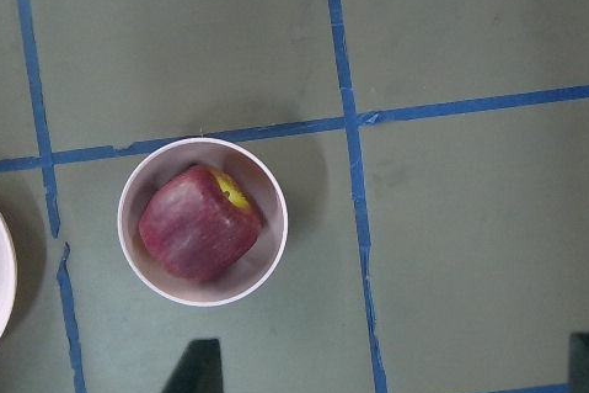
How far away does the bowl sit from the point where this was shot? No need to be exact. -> 43 centimeters
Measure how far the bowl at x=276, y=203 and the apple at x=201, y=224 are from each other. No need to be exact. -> 6 centimeters
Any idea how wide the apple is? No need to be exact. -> 8 centimeters
